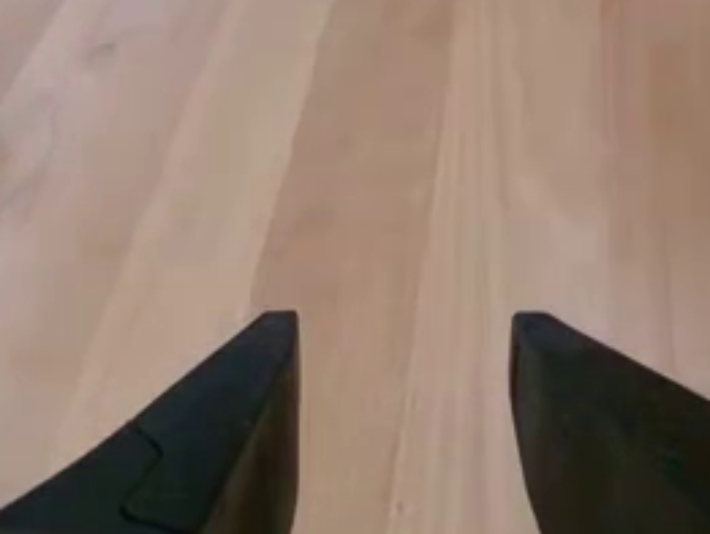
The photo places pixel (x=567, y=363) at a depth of 3.6 inches.
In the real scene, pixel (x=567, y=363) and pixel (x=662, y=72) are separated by 6.8 inches, point to point.
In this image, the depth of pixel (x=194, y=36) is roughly 13.1 inches.
